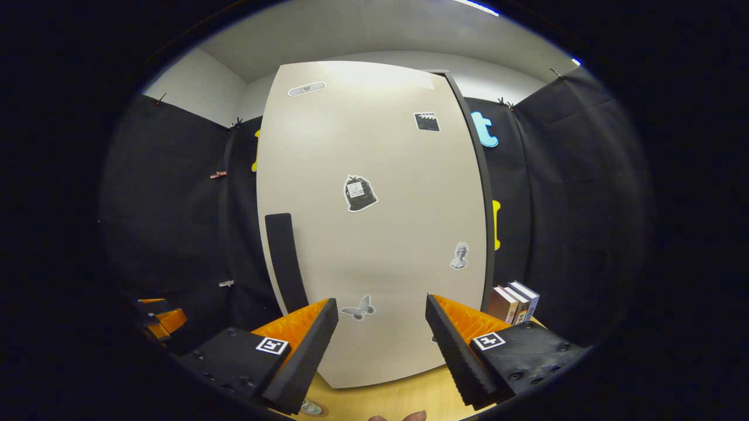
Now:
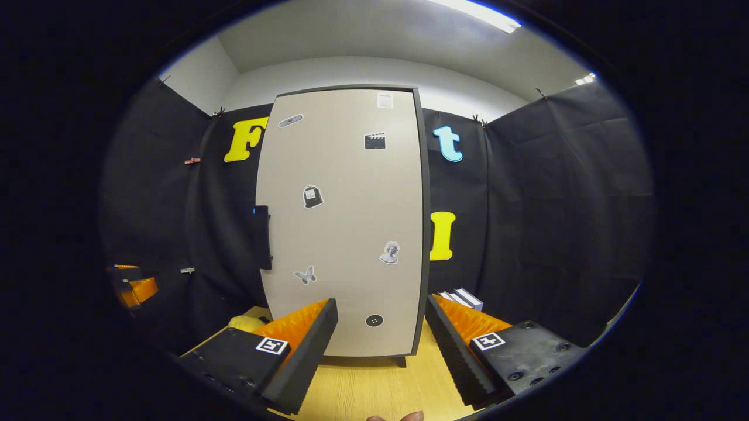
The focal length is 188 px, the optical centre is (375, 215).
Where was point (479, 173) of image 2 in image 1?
[516, 157]
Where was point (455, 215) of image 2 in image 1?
[500, 202]
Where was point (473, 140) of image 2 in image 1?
[505, 124]
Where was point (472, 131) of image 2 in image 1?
[501, 114]
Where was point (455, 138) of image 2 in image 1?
[487, 122]
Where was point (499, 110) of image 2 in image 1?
[521, 93]
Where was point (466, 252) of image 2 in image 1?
[513, 242]
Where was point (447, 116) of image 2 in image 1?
[474, 101]
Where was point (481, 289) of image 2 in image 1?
[530, 281]
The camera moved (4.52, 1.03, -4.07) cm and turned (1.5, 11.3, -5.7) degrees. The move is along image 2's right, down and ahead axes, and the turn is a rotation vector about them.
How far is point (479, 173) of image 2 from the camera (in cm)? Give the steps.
Match in image 1: (516, 157)
Lens distortion: too large to triangulate
Depth by eye ≈ 122.5 cm
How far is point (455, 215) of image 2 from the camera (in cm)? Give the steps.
Match in image 1: (500, 202)
Lens distortion: too large to triangulate
Depth by eye ≈ 118.7 cm
